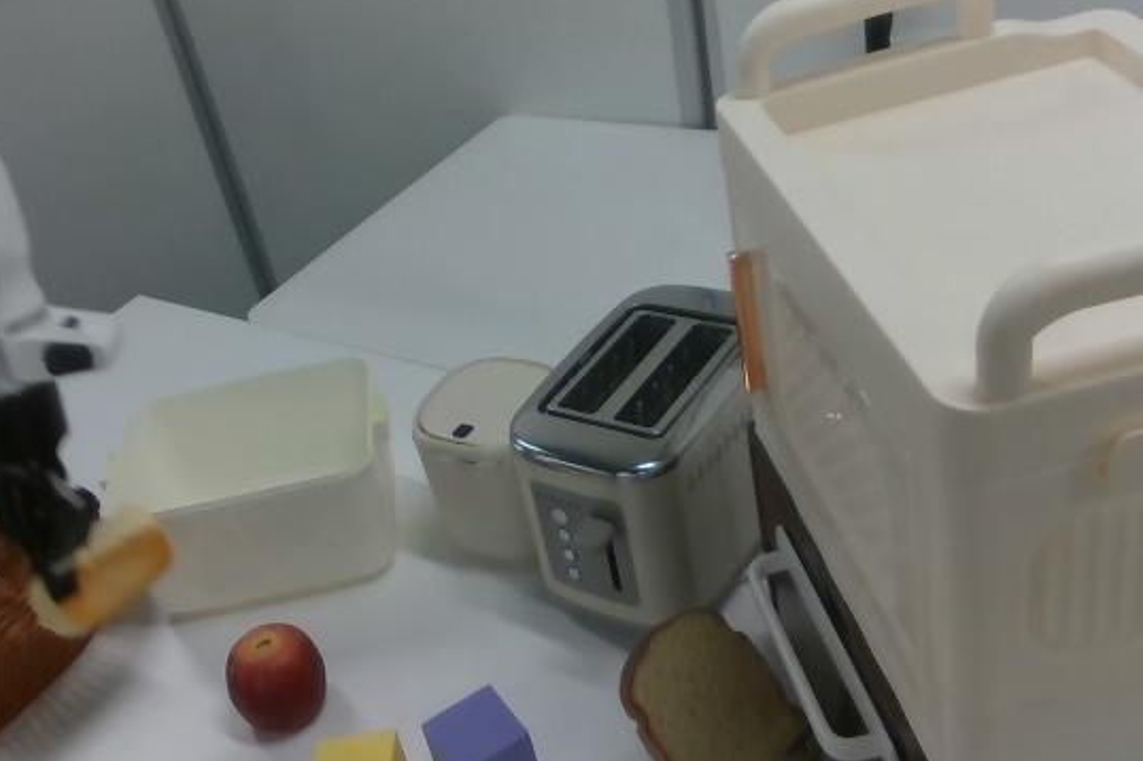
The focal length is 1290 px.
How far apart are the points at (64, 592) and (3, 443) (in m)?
0.138
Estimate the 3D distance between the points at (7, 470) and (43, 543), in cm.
5.9
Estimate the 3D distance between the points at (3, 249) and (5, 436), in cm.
13.3
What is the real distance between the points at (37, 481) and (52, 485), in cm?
1.1
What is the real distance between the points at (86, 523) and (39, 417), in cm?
8.6
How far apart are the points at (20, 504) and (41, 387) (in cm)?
8.9
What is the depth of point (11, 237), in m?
0.872
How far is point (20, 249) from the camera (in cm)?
88.2
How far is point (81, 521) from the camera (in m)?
0.934
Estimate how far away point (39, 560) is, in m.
0.975
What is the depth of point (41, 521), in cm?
95.3
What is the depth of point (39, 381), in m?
0.930
